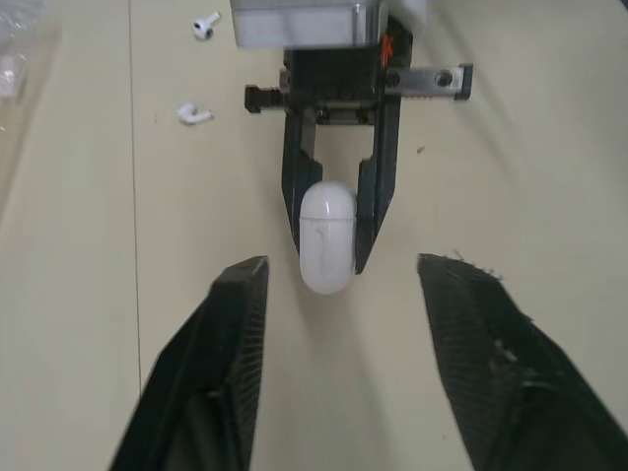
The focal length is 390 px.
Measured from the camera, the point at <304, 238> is 15 centimetres away.
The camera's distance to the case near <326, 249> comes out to 15 centimetres.
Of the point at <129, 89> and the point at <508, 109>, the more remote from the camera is the point at <129, 89>.
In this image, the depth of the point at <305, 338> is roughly 24 centimetres.
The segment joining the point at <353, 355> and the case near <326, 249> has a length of 11 centimetres.
